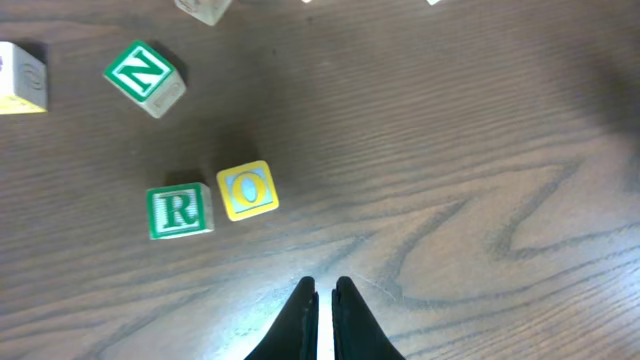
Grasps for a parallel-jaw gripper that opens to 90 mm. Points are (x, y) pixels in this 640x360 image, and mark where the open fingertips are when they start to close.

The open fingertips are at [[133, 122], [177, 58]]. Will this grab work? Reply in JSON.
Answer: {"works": true}

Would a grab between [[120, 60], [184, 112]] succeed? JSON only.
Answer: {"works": true}

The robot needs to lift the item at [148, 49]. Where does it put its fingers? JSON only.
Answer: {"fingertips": [[142, 130], [161, 45]]}

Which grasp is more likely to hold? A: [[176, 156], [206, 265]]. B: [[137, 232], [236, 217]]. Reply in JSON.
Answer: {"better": "A", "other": "blocked"}

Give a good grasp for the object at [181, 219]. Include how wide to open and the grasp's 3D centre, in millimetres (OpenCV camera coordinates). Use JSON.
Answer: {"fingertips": [[183, 169], [185, 254]], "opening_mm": 53, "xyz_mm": [-86, 20, 203]}

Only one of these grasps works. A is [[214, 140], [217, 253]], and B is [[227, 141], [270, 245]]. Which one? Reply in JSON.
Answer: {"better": "B", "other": "blocked"}

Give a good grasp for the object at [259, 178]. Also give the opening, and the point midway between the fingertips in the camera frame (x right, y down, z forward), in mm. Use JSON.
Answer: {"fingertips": [[247, 138], [255, 249]], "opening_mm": 72, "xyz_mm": [-46, 8, 211]}

